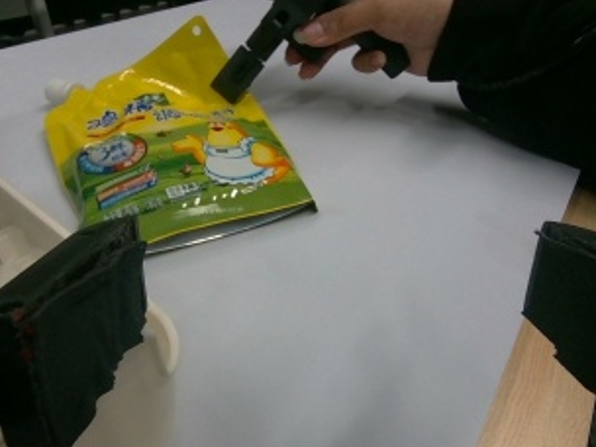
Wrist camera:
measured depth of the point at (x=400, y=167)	31.4 cm
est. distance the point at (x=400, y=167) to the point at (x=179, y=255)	17.3 cm
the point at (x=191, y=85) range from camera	34.2 cm
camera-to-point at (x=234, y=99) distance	33.5 cm
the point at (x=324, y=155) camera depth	31.7 cm
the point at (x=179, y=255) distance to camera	23.1 cm
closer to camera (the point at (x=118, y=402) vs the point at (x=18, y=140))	the point at (x=118, y=402)
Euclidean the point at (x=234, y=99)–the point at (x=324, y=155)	8.6 cm
